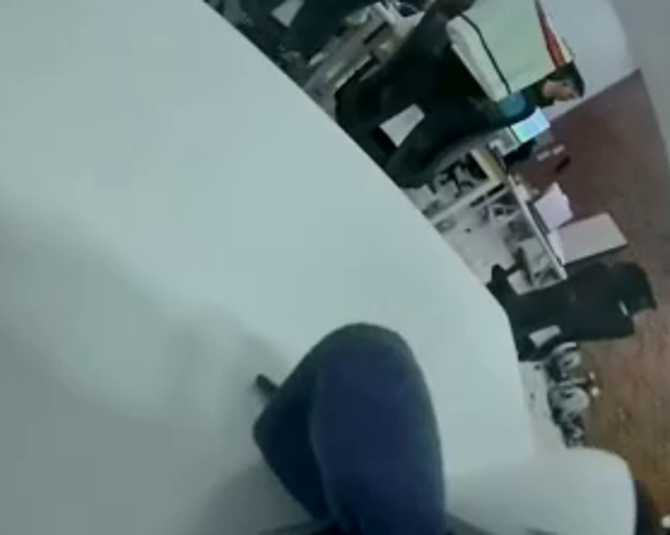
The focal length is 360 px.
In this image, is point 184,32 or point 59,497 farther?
point 184,32

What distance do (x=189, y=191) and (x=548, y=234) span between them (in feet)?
8.807

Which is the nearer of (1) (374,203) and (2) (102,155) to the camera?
(2) (102,155)

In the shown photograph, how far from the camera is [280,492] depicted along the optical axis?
0.115m

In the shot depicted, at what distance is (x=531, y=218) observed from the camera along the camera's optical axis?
2194 millimetres

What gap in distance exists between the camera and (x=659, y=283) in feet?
12.785

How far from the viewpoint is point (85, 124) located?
0.144 m

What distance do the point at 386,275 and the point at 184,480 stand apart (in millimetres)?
201

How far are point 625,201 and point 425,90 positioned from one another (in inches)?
211.13

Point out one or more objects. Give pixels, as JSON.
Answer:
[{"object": "cloth", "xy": [377, 454]}]

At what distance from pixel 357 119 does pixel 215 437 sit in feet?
4.585

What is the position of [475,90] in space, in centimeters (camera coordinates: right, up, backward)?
(48.2, 65.1, -121.8)

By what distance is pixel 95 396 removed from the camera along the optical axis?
0.094 meters

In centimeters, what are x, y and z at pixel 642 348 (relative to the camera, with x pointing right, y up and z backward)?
(389.7, -88.1, -359.7)

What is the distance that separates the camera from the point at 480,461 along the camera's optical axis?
0.230m

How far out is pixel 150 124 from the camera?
17.3 centimetres

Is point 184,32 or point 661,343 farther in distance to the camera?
point 661,343

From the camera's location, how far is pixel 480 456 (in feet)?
0.765
